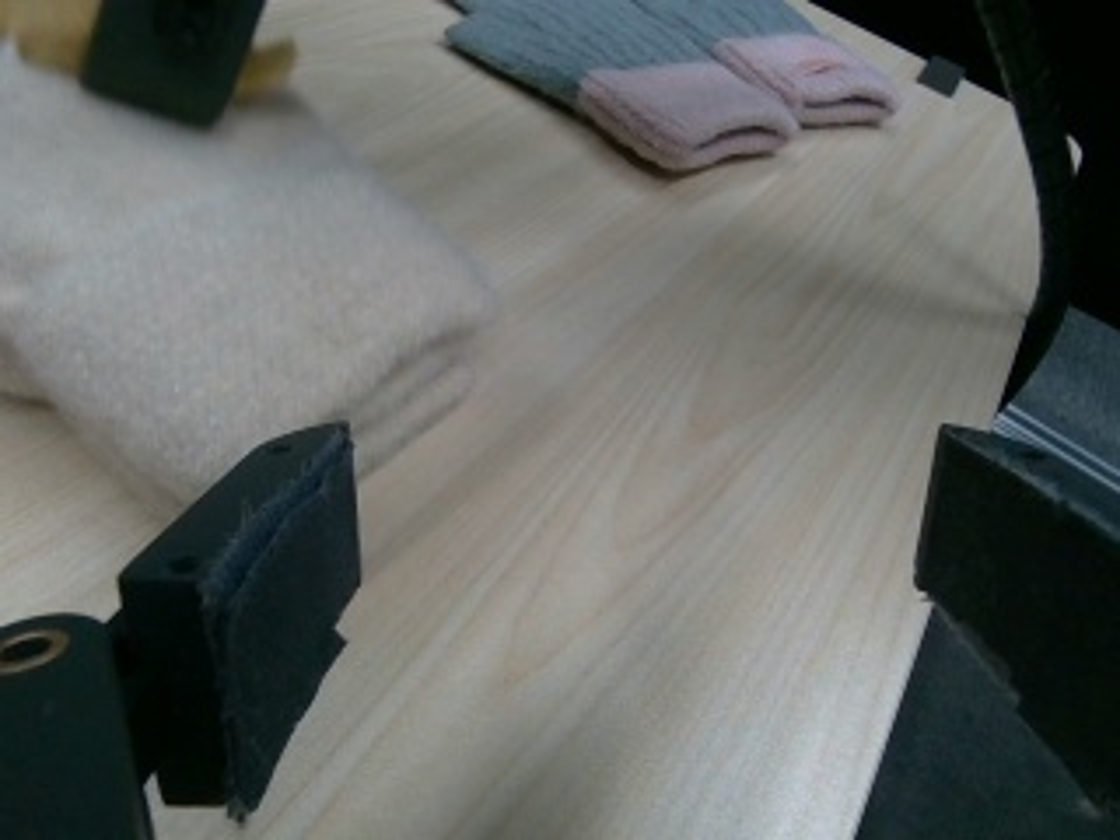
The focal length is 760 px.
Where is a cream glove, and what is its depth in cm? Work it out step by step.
Position in the image: (131, 281)
Endpoints: (91, 440), (170, 124)
Span in the image = √((170 - 91)² + (440 - 124)²) = 326 px
Physical span ≈ 6.5 cm
Distance = focal length × physical span / span in the image = 760 × 6.5 / 326 = 15.2 cm
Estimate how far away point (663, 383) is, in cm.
20.7
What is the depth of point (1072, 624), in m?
0.07
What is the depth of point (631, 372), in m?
0.21
